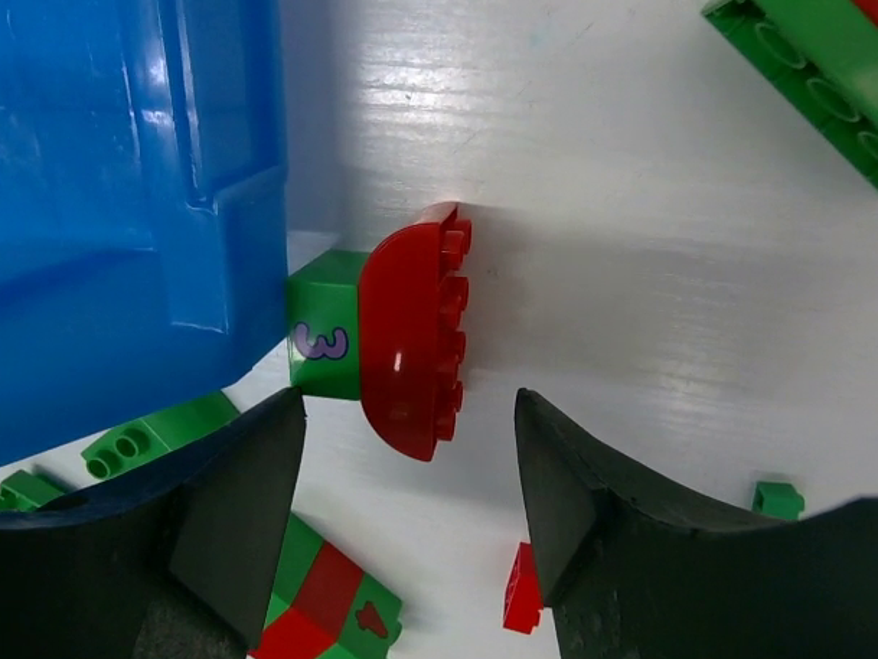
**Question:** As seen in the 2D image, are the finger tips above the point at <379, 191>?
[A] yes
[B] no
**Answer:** [B]

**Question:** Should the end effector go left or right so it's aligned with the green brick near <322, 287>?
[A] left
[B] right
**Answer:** [A]

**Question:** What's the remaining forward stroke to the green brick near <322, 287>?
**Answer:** 14 millimeters

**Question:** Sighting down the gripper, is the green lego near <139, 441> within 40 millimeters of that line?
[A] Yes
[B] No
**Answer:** [B]

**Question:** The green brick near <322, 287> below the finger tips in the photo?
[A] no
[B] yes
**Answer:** [A]

